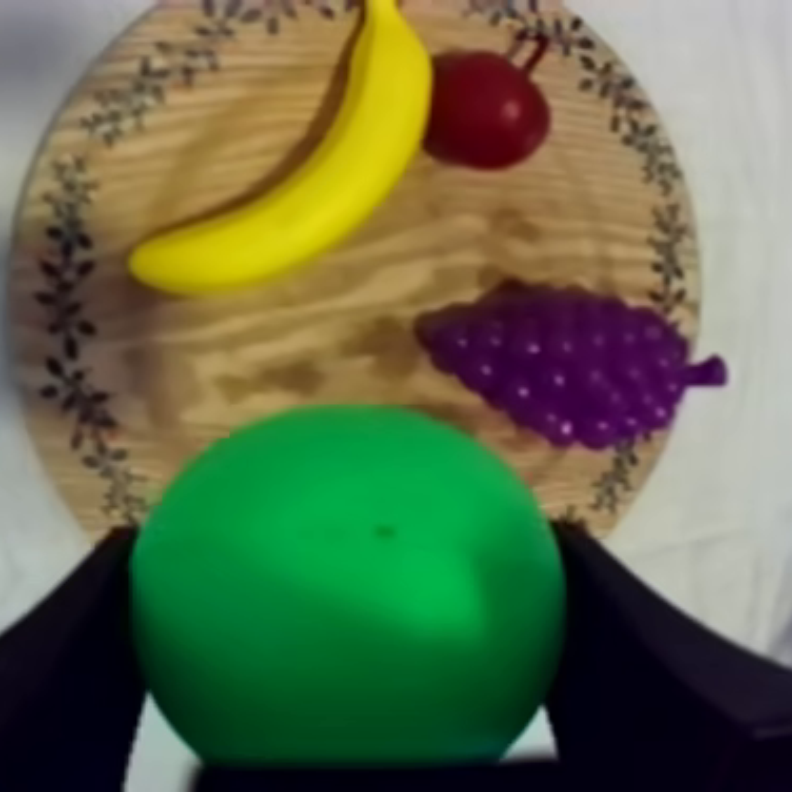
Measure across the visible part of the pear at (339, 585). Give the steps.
Real size ~ 6.5 cm
Edge pixels: (131, 585), (563, 585)
Apparent size = 563 - 131 = 432 px
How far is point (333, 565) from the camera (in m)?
0.107
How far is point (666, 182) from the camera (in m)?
0.375
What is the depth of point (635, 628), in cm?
9.5
